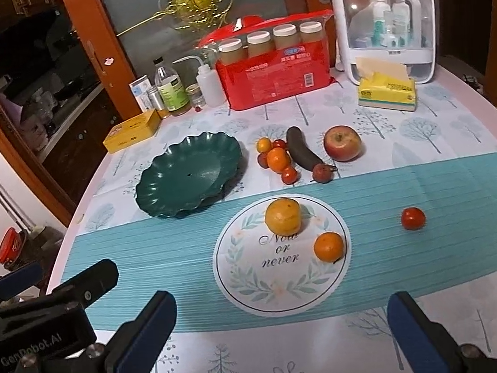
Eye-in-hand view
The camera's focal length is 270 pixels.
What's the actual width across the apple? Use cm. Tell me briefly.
I'd put it at 6.5 centimeters.

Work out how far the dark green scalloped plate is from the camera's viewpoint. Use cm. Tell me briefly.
Maybe 52.2 centimeters.

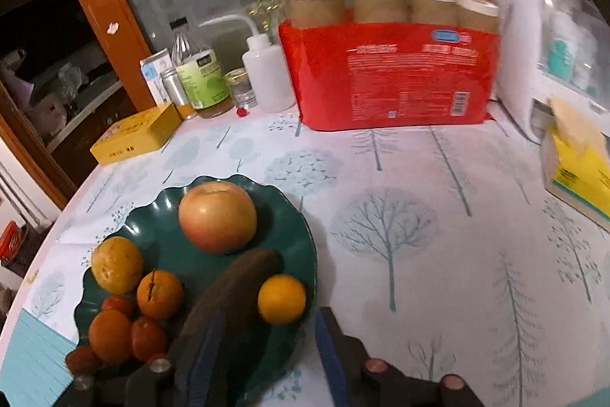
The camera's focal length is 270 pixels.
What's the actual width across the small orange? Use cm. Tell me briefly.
I'd put it at 3.2 centimeters.

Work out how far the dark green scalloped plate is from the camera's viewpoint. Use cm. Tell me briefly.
Maybe 22.4 centimeters.

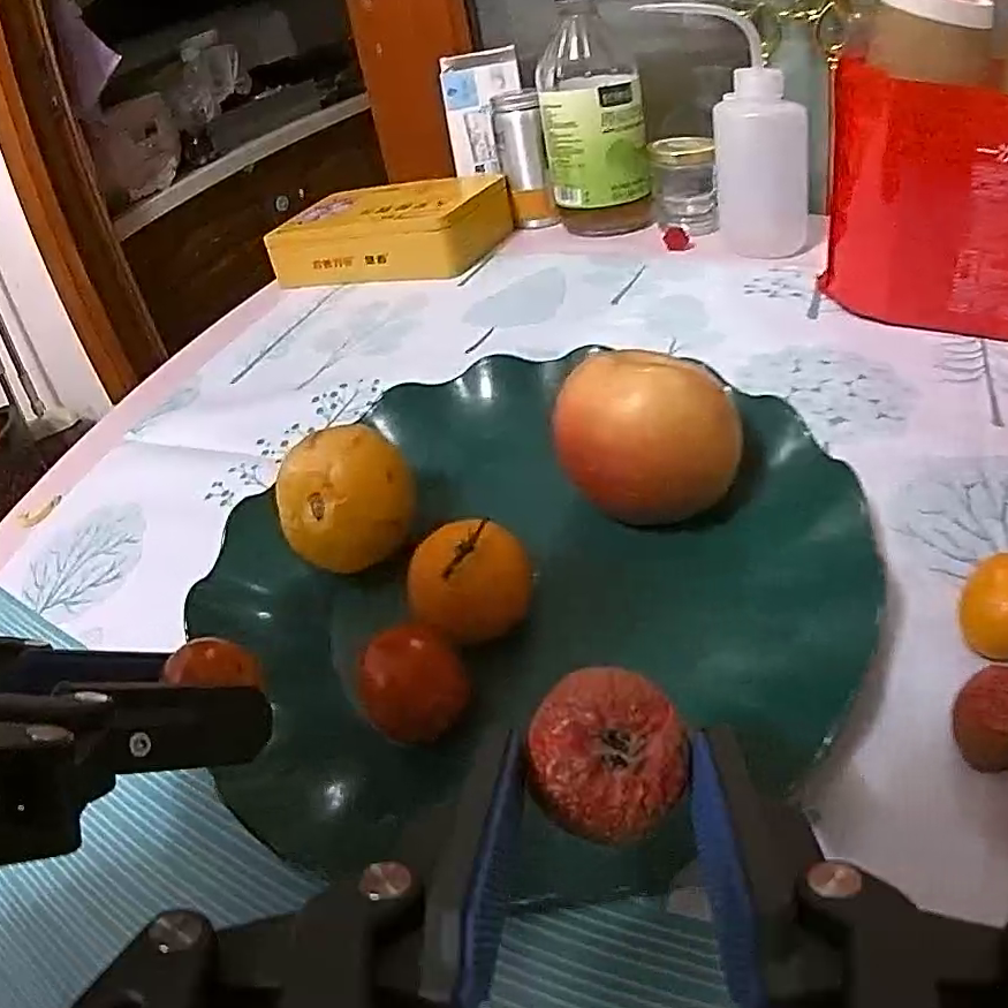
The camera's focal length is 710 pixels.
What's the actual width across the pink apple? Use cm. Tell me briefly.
I'd put it at 6.5 centimeters.

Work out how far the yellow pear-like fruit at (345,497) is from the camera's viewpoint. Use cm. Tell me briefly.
Maybe 23.3 centimeters.

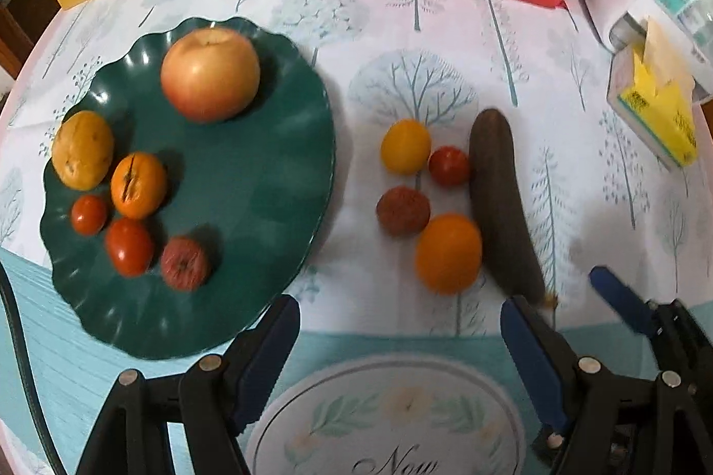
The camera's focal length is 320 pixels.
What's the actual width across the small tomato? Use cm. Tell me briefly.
I'd put it at 2.7 centimeters.

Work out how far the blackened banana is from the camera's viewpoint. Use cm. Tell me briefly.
Maybe 18.6 centimeters.

